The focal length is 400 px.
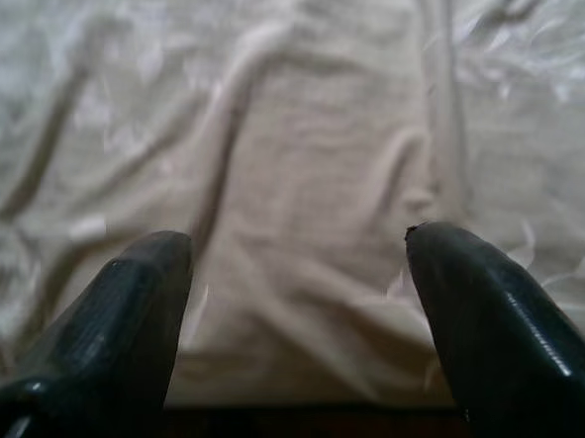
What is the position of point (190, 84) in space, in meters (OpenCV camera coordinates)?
(-0.079, -0.104, 0.309)

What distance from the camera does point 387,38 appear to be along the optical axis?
13.39 inches

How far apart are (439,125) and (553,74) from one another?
4.91 inches

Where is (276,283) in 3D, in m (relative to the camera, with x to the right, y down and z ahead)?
(-0.011, 0.043, 0.269)

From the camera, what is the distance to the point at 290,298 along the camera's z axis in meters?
0.267

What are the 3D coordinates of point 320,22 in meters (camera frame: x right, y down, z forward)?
(0.023, -0.167, 0.337)

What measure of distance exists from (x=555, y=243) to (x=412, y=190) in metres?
0.111

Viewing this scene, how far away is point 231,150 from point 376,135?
112 millimetres

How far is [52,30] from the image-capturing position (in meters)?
0.314

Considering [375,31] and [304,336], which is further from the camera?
[375,31]

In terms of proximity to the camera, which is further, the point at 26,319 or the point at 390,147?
the point at 390,147

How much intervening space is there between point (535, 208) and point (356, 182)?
136 millimetres

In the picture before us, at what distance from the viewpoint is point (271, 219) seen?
282mm

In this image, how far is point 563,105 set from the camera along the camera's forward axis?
0.334m

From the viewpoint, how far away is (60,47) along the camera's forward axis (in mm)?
309

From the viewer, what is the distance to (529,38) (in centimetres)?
35.5

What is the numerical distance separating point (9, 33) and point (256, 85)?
195mm

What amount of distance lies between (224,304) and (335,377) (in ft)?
0.302

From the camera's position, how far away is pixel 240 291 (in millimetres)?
267

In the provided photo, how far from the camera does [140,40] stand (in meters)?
0.319
